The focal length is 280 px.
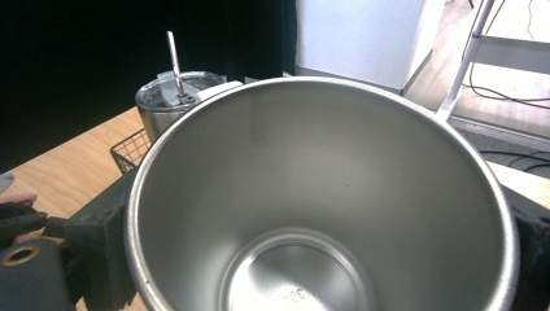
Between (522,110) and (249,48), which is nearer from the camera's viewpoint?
(249,48)

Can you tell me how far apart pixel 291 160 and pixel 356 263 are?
45 millimetres

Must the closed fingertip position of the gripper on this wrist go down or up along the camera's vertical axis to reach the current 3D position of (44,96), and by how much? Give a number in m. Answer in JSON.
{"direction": "up", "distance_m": 0.189}

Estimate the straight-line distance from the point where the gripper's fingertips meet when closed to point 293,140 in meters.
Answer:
0.017

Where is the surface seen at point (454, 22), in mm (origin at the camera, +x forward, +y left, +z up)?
(3050, -1964, 1446)

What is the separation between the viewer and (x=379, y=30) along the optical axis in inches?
68.22

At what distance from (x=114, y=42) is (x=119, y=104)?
223 millimetres

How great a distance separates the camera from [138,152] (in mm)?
468

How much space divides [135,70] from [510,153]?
1.810m

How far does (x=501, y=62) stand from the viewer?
1566 mm

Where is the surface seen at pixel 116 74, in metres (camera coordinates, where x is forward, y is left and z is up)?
(1.030, 0.582, 0.296)

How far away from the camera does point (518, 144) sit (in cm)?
149.1

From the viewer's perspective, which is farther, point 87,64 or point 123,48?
point 123,48

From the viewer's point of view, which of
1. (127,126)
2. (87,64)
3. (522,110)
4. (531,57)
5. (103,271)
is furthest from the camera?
(522,110)

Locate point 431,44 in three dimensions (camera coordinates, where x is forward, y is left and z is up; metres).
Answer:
(2.217, -1.241, 0.875)

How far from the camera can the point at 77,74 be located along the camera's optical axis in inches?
36.44

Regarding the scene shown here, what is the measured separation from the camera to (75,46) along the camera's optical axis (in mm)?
899

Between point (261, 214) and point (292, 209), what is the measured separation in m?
0.012

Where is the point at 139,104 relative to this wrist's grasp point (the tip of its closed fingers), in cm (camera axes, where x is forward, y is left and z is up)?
(14.6, 13.3, 5.3)

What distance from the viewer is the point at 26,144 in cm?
86.9

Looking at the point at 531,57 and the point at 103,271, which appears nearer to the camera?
the point at 103,271

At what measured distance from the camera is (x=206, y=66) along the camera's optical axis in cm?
139.8

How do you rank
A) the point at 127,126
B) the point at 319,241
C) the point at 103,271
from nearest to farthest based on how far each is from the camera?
the point at 103,271
the point at 319,241
the point at 127,126

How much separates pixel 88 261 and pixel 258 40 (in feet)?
5.097

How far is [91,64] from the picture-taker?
952 millimetres

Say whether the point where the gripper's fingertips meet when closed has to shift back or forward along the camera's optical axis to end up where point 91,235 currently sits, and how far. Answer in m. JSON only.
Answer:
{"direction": "back", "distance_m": 0.053}
